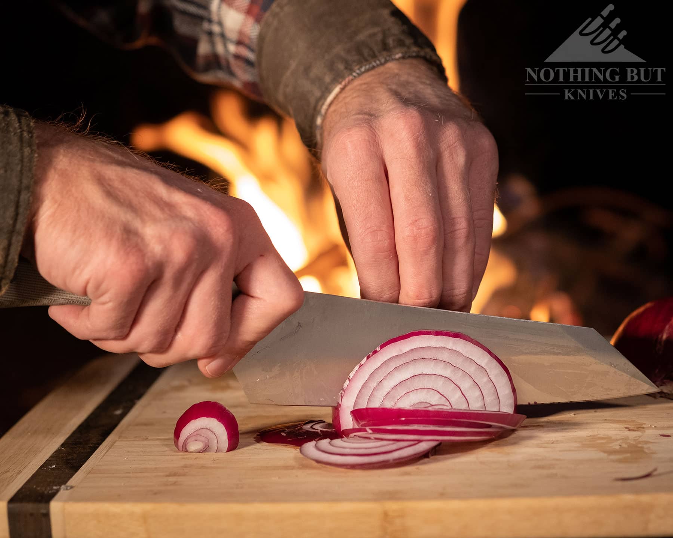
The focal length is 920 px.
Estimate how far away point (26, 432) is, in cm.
42.5
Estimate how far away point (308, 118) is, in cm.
49.4
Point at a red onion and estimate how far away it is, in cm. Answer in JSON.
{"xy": [427, 376], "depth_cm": 39.8}
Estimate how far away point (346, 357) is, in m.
0.417
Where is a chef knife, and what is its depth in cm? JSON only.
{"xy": [367, 324], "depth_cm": 41.3}
